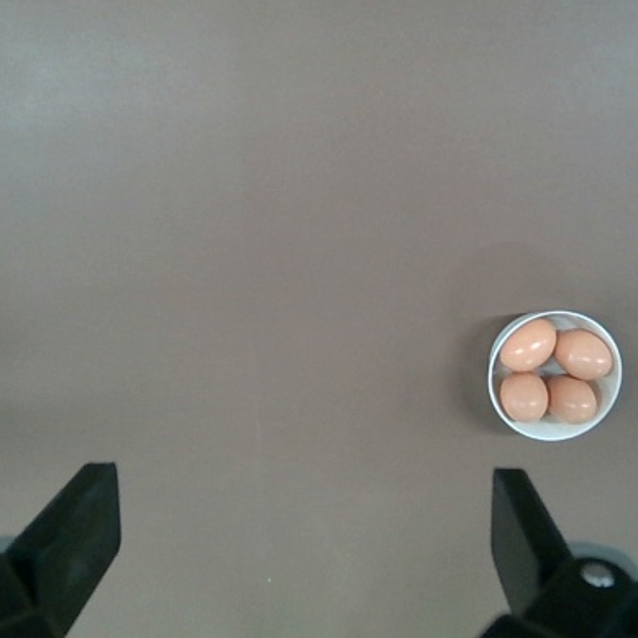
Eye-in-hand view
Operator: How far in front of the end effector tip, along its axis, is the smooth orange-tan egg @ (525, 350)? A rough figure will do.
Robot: Close to 39 cm.
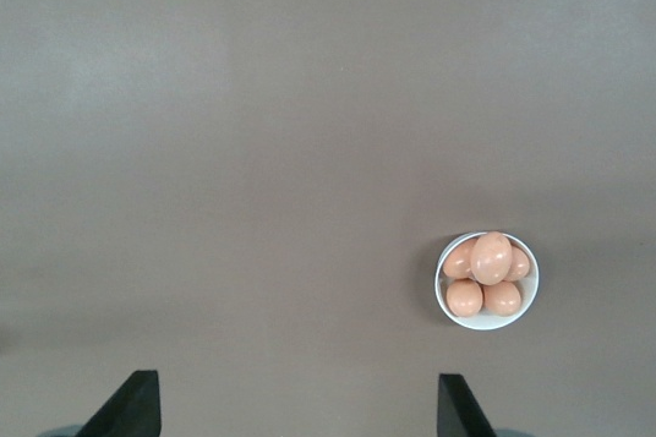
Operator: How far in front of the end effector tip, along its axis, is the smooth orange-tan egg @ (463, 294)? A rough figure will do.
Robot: Close to 38 cm.
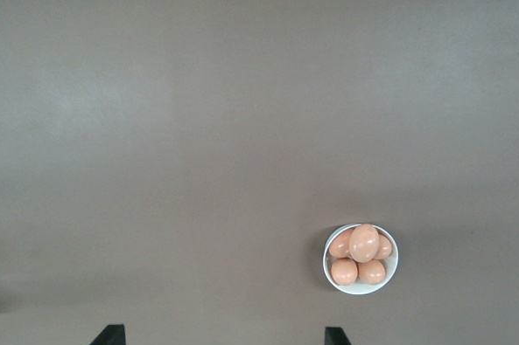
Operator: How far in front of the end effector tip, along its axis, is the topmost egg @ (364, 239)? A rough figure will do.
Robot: Close to 35 cm.
